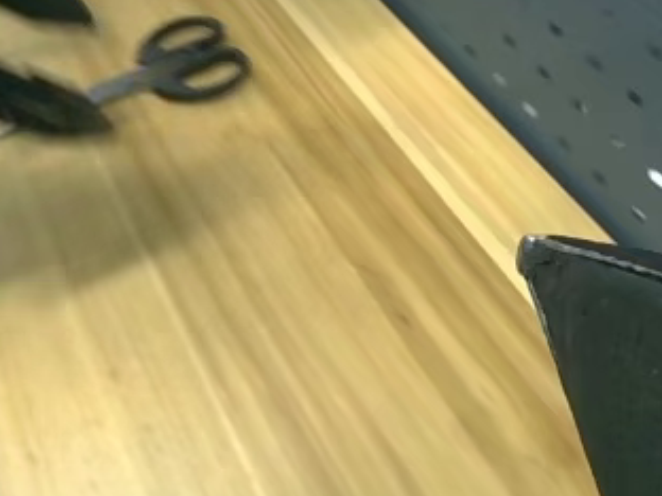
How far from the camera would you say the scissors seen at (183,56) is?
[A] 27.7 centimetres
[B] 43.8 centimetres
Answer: [B] 43.8 centimetres
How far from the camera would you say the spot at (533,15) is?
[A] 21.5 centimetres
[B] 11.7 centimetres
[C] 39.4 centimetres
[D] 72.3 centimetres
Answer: [C] 39.4 centimetres
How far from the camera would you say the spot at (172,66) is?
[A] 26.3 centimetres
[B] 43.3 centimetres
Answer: [B] 43.3 centimetres
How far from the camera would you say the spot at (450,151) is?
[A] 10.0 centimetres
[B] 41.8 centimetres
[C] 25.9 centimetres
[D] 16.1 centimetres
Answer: [B] 41.8 centimetres
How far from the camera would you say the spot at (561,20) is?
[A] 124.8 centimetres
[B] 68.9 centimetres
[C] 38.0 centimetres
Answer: [C] 38.0 centimetres
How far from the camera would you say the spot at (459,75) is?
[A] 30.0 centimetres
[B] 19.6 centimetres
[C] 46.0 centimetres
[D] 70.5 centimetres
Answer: [C] 46.0 centimetres
